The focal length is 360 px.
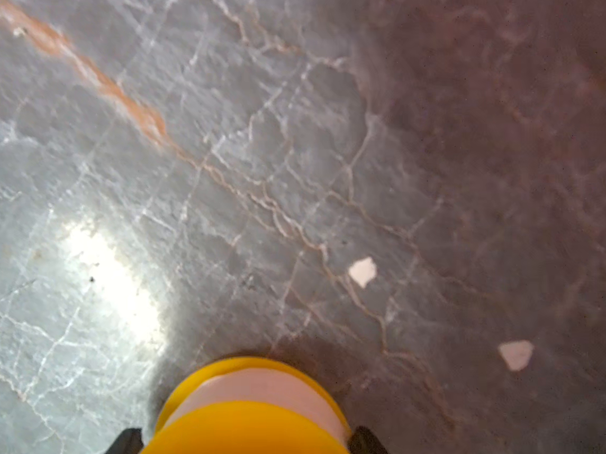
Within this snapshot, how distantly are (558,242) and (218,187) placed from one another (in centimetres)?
9.0

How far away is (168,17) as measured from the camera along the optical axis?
87mm

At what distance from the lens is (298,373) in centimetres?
9.5

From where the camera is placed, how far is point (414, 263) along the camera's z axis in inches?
4.01

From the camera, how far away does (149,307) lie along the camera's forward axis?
0.306ft

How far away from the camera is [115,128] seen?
0.087 metres

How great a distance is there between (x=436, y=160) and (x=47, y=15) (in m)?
0.105

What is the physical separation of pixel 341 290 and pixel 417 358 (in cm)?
2.8

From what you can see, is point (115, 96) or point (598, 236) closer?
point (115, 96)

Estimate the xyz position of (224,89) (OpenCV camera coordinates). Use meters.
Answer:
(-0.021, -0.032, 0.090)

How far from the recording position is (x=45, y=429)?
9.3cm

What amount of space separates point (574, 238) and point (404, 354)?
52 mm

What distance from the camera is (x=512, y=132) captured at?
10.2cm

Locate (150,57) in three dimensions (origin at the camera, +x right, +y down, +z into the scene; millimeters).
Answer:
(-39, -40, 87)

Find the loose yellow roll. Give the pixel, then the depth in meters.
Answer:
(245,448), 0.071 meters

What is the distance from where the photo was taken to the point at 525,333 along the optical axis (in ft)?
0.354

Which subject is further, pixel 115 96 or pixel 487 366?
pixel 487 366
